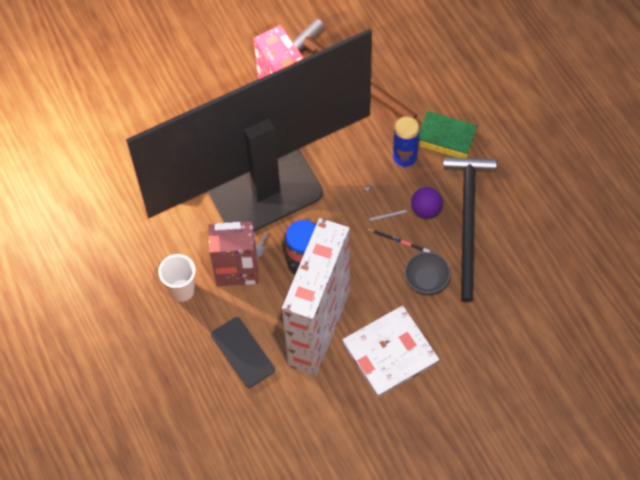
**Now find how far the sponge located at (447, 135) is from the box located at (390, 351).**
0.51 m

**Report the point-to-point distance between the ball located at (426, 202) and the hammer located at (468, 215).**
0.10 m

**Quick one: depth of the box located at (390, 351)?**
2.97 m

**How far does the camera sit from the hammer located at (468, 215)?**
3.09 m

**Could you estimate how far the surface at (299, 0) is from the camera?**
3.37 m

